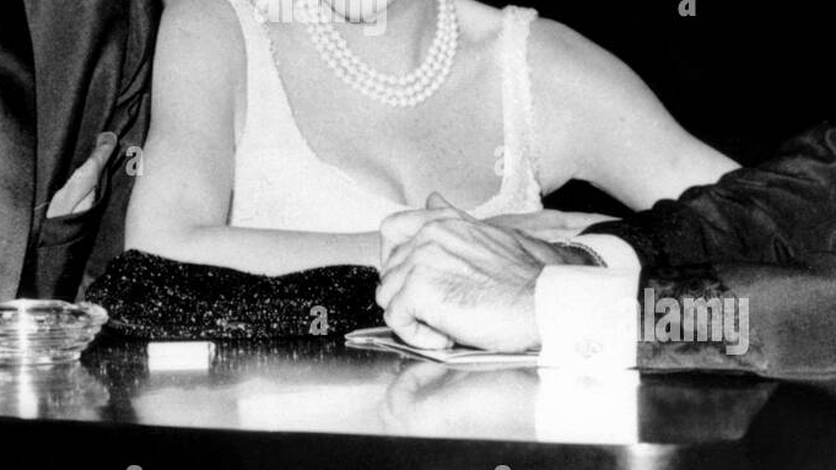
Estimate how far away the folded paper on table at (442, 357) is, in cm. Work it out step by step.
Edges: (345, 335), (537, 367)
True size ≈ 19.6 cm
Size in the image = √((537 - 345)² + (367 - 335)²) = 195 px
Focal length ≈ 1820 px
Distance = focal length × true size / size in the image = 1820 × 19.6 / 195 = 182.9 cm
